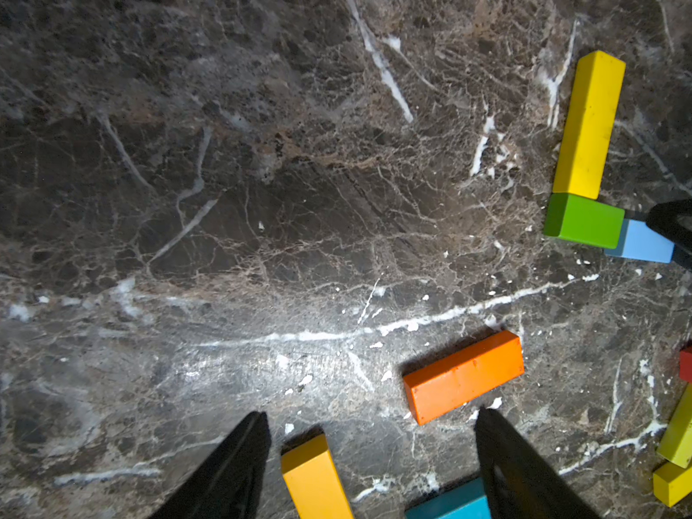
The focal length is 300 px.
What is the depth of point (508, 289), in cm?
22.2
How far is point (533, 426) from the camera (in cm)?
25.0
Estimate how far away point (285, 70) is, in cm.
15.8
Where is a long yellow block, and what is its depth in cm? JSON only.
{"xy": [309, 472], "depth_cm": 17.8}
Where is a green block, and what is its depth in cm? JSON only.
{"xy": [587, 222], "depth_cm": 21.5}
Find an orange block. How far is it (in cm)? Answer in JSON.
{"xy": [487, 364], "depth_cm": 20.8}
